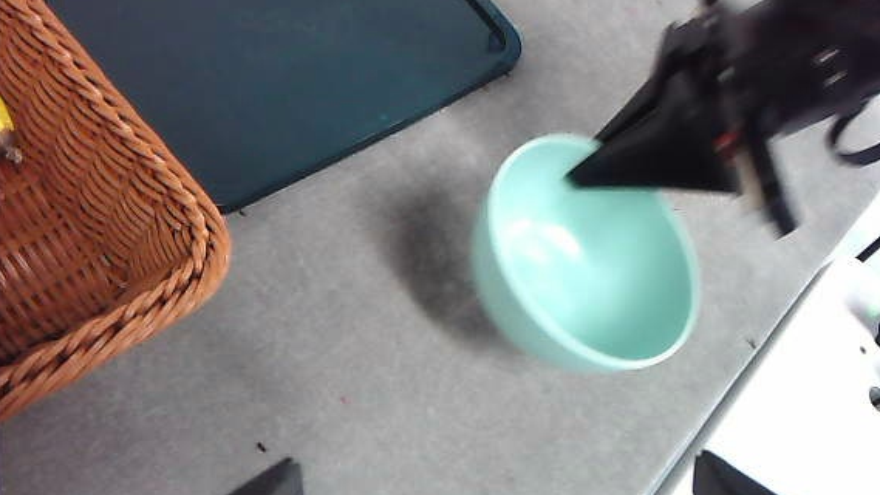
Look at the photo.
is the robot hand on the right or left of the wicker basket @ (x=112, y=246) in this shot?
Right

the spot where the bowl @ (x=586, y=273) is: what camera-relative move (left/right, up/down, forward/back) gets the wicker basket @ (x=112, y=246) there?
22.1 cm to the right; 0.7 cm down; 9.0 cm forward

